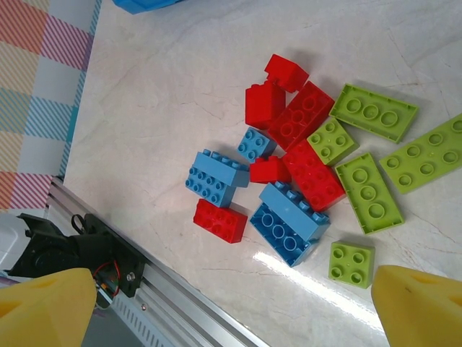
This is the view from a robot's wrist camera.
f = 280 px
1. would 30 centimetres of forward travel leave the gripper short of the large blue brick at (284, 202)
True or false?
false
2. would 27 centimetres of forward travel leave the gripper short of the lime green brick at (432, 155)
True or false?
false
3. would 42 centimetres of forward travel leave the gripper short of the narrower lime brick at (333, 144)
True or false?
false
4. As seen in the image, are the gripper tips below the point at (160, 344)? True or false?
false
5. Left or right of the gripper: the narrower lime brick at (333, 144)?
right
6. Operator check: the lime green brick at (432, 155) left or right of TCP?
right
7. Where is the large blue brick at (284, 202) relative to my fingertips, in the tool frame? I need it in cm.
right: 5.1 centimetres, down: 6.7 centimetres and forward: 15.8 centimetres
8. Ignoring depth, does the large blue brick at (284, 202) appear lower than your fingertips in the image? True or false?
false
